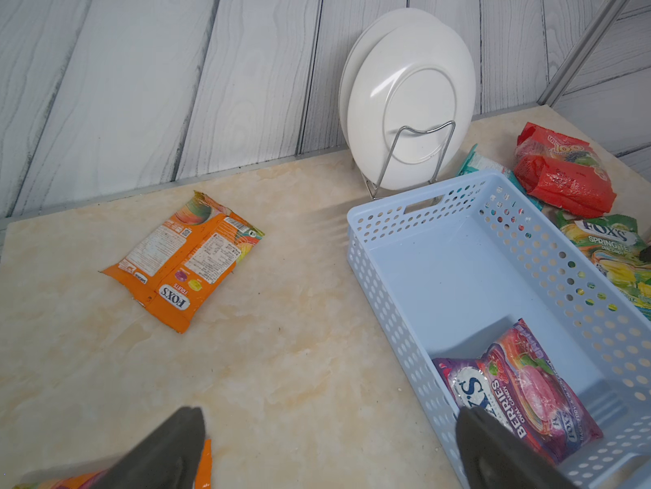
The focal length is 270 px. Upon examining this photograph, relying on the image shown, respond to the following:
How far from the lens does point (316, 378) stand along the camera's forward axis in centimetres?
30.4

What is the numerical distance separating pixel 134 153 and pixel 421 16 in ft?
1.420

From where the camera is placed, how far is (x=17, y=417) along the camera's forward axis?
25.9 centimetres

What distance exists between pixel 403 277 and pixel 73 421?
1.311 ft

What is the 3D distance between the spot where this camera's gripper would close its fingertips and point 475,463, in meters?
0.048

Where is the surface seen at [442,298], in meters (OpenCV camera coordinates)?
(0.159, 0.069, 0.370)

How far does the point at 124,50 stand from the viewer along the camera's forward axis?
1.092 feet

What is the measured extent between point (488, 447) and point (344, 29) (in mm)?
478

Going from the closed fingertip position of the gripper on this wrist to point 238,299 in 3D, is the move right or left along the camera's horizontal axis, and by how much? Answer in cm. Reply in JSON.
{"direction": "left", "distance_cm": 11.0}

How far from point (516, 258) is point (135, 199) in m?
0.578

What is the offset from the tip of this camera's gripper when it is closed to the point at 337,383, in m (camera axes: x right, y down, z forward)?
(0.014, 0.093, 0.210)

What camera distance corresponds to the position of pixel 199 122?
0.417 m

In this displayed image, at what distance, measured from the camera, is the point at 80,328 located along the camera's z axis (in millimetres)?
310

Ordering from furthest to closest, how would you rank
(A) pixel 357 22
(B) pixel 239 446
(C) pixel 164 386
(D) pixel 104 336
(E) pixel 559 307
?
(A) pixel 357 22, (E) pixel 559 307, (D) pixel 104 336, (C) pixel 164 386, (B) pixel 239 446

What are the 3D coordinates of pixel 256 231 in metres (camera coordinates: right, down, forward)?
(-0.097, -0.016, 0.386)

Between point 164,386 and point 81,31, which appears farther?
point 81,31

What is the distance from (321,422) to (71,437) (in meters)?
0.246

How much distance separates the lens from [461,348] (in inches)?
13.22

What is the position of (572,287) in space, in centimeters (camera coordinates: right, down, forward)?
(30.8, 5.0, 34.3)

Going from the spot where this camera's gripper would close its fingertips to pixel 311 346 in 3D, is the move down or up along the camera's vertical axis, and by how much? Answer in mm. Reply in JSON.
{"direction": "down", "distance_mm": 60}

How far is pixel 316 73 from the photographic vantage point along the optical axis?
437 mm

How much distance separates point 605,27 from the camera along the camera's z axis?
1.862ft

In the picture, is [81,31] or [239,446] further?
[81,31]

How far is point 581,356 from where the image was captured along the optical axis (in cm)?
34.6

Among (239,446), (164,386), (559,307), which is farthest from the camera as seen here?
(559,307)

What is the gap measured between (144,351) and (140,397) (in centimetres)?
4.6

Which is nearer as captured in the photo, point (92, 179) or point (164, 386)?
point (164, 386)
